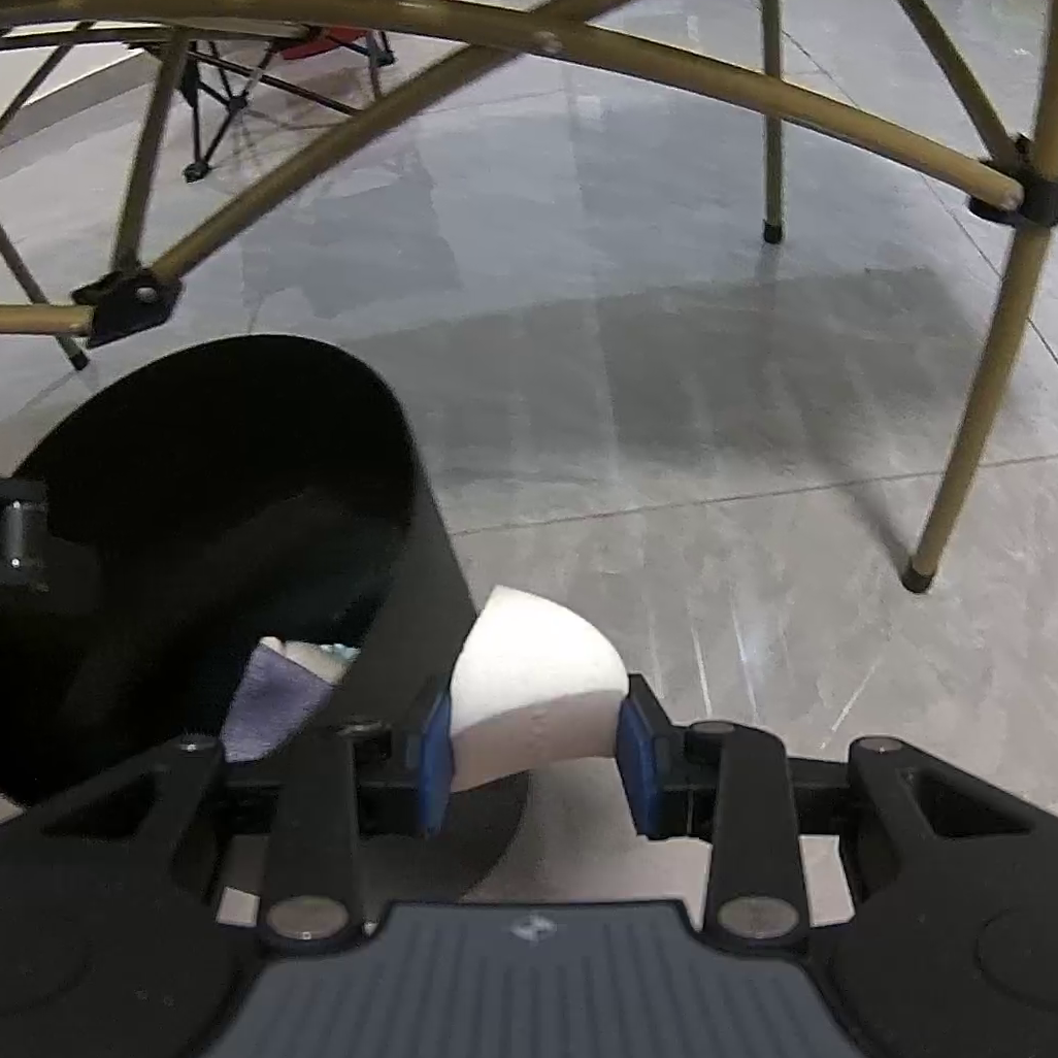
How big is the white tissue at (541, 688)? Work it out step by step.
Physical size ≈ 3.2 cm
Opposite edges: (451, 688), (626, 688)
Size in the image = 626 - 451 = 175 px
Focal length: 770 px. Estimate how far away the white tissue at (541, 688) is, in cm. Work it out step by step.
Distance = focal length · physical size / size in the image = 770 · 3.2 / 175 = 14.1 cm
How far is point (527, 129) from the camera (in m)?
0.985
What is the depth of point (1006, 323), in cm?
31.0
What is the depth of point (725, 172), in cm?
84.5
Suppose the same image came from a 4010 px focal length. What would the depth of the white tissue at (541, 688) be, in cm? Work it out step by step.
Distance = focal length · physical size / size in the image = 4010 · 3.2 / 175 = 73.3 cm
